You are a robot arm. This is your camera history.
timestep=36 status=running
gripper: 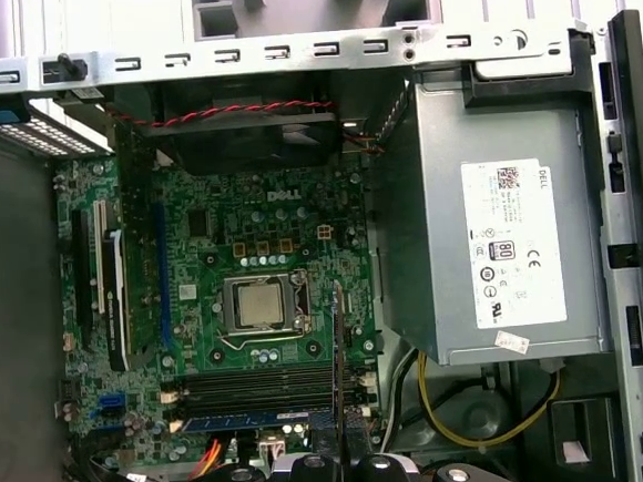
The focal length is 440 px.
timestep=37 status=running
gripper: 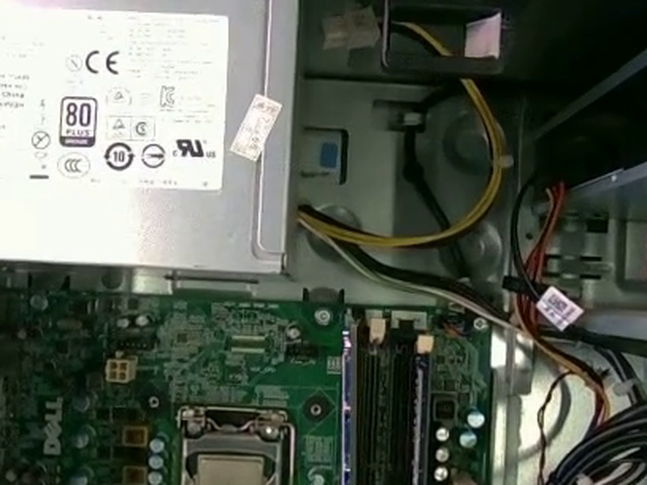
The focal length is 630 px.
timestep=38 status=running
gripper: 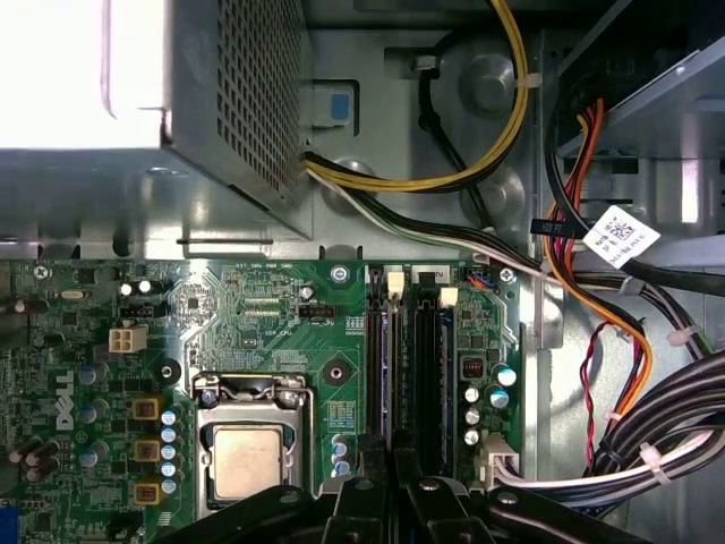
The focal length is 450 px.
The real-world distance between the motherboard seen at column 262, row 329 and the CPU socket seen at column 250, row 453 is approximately 53 millimetres.
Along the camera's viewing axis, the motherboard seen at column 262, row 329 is 197 millimetres out.
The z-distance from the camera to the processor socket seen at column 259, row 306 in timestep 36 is 338 millimetres.
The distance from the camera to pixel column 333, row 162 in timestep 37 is 305 millimetres.
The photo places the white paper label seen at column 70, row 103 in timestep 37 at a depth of 152 millimetres.
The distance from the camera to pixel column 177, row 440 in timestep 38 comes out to 193 millimetres.
